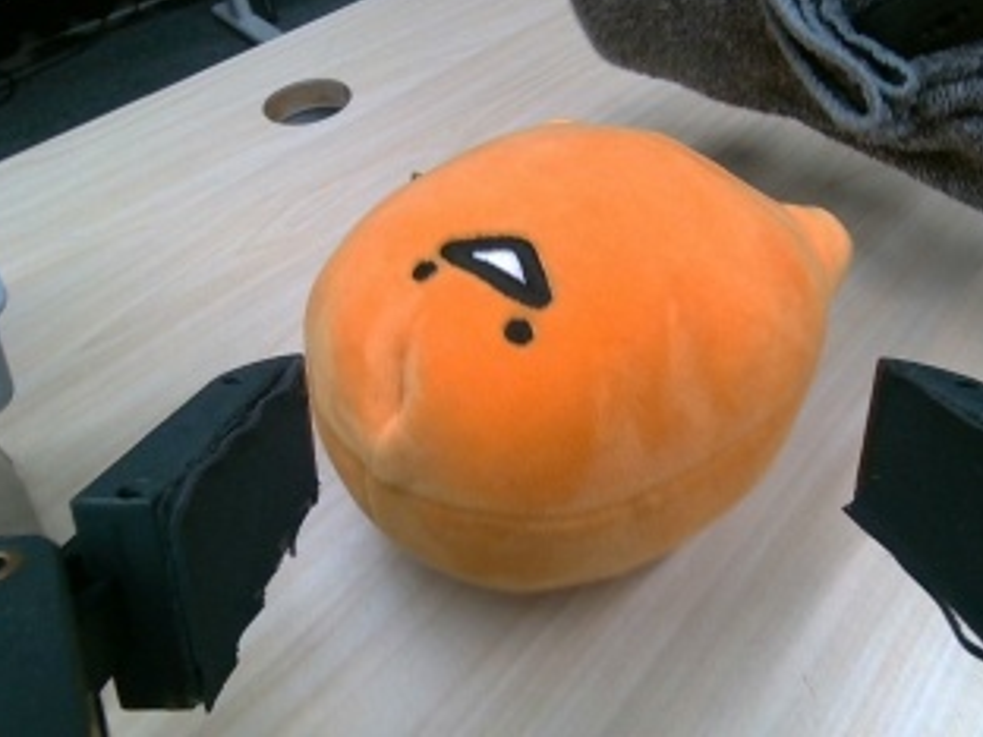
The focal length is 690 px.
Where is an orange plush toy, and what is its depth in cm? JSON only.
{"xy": [565, 319], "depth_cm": 14.5}
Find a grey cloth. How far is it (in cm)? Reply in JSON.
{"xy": [975, 114], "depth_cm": 20.8}
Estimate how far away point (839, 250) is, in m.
0.198
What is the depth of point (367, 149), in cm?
34.9
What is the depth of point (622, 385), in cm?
14.5
